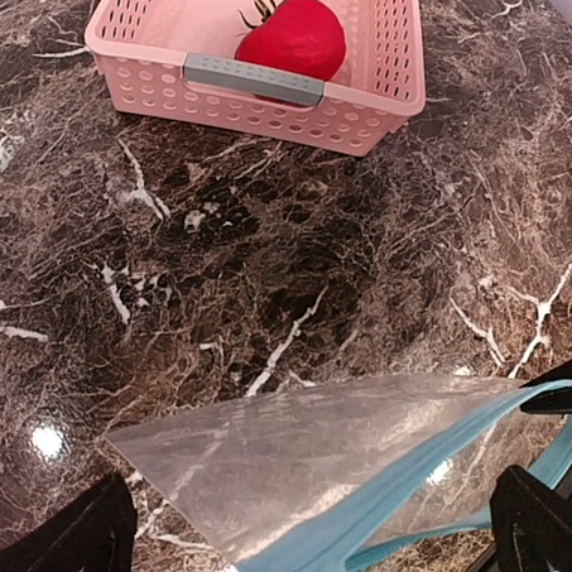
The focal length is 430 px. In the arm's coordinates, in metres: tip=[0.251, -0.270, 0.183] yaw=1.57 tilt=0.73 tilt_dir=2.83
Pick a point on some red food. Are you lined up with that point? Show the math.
Red food: pixel (299, 38)
Spot straight below the gripper: (239, 432)
Gap right in the picture ≈ 0.022 m
Gap up in the picture ≈ 0.240 m
Picture right, in the arm's axes = (cos(yaw), sin(yaw)) = (cos(1.57), sin(1.57)) = (0.001, 1.000)
Picture up, in the arm's axes = (-sin(yaw), cos(yaw)) = (-1.000, 0.001)
Move = gap right × picture right + gap up × picture up = 0.022 × (0.001, 1.000) + 0.240 × (-1.000, 0.001) = (-0.240, 0.022) m
Goal = tip + move = (0.251, -0.270) + (-0.240, 0.022) = (0.011, -0.248) m
Length of the move = √((-0.240)² + 0.022²) = 0.241 m
Lined up (within 0.02 m)? 0.241 ≥ 0.02, so no
